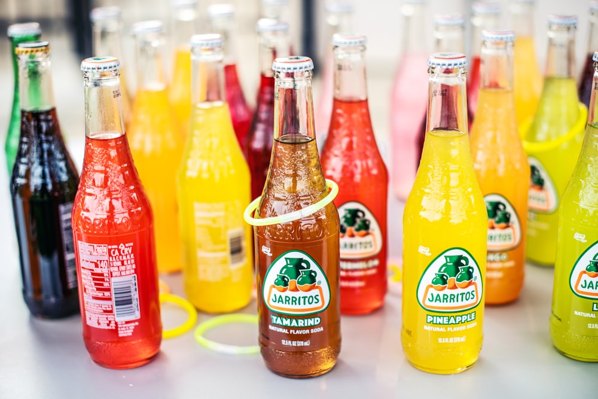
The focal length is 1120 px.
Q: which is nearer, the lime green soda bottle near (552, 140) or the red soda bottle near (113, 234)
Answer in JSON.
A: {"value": "red soda bottle"}
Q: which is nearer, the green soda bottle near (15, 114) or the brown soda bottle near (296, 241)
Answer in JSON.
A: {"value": "brown soda bottle"}
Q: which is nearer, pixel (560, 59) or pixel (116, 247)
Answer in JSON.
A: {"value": "pixel (116, 247)"}
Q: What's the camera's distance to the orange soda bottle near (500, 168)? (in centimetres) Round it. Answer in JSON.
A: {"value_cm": 94}
